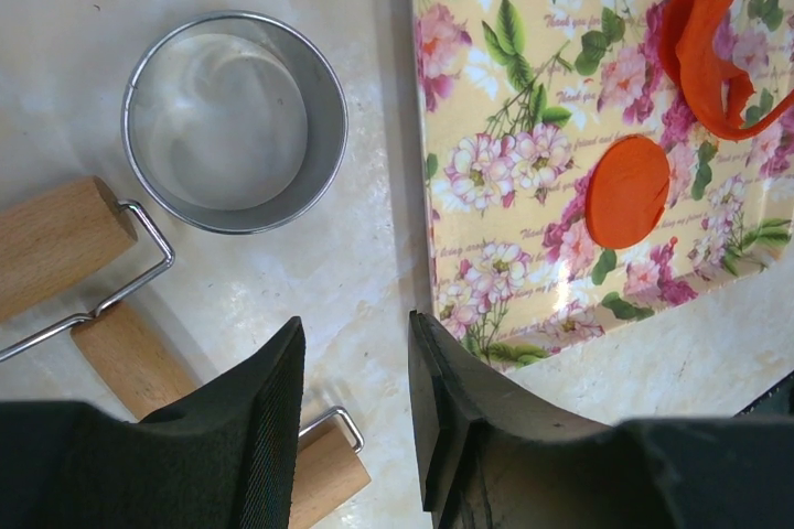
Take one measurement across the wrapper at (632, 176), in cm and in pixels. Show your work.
True size ≈ 6.5 cm
Edge pixels: (609, 248), (646, 136)
Size in the image = sqrt((646 - 609)^2 + (248 - 136)^2) = 118 px
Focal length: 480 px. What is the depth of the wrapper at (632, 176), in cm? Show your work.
Depth = focal length * true size / size in the image = 480 * 6.5 / 118 = 26.4 cm
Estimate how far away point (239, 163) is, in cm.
18.7
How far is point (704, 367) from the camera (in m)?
0.37
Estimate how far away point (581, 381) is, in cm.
31.2
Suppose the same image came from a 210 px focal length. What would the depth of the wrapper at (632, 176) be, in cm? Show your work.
Depth = focal length * true size / size in the image = 210 * 6.5 / 118 = 11.6 cm
